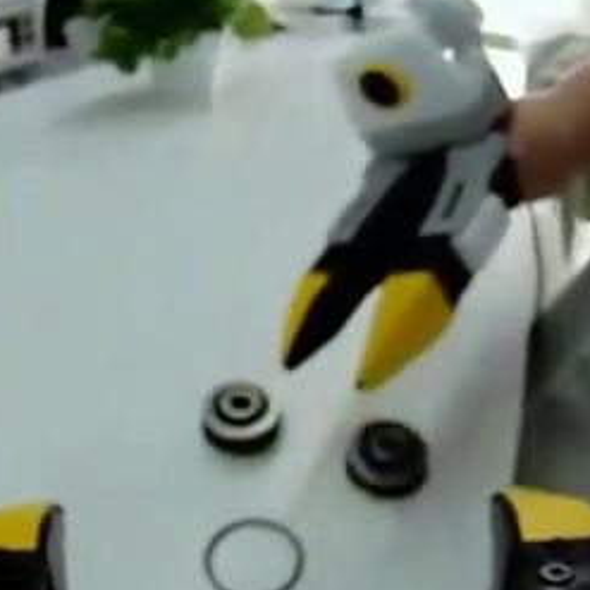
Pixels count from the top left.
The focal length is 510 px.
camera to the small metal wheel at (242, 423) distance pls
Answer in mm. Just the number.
253
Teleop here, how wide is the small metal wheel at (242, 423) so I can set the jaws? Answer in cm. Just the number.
4.1
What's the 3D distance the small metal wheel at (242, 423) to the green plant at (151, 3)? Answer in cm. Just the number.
73.9
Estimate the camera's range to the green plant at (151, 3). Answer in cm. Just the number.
74.5
